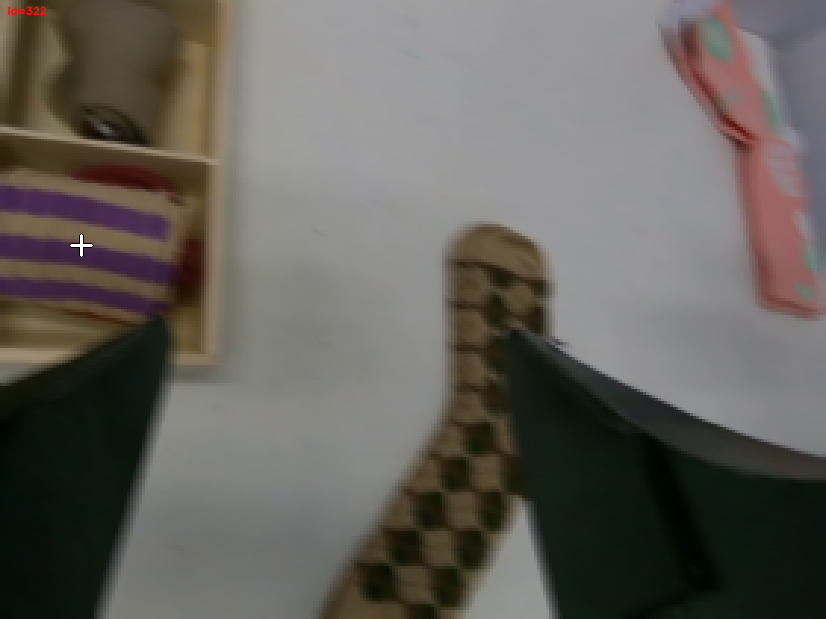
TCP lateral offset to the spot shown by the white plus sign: 12.5 centimeters to the left
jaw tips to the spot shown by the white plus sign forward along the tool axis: 9.7 centimeters
